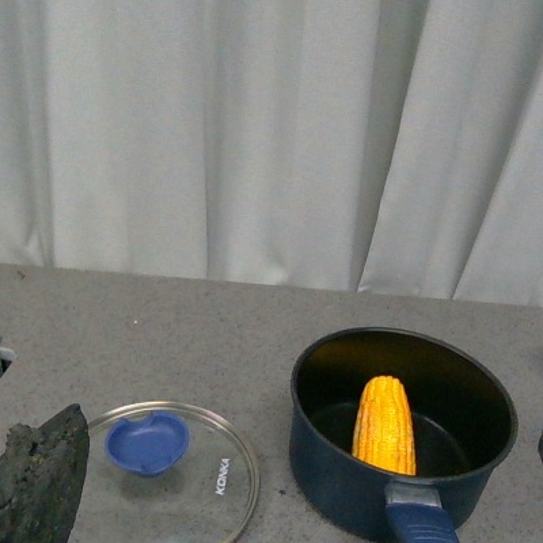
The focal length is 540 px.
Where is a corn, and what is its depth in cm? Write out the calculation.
Pixel: (383, 445)
Edge pixels: (356, 425), (412, 425)
Span in the image = 412 - 356 = 56 px
Physical span ≈ 4.3 cm
Depth = focal length × physical span / span in the image = 540 × 4.3 / 56 = 41.5 cm
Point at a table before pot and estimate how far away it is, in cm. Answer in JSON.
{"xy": [102, 341], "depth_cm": 58.8}
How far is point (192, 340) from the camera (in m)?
0.596
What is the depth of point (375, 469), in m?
0.350
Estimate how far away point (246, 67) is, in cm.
57.0
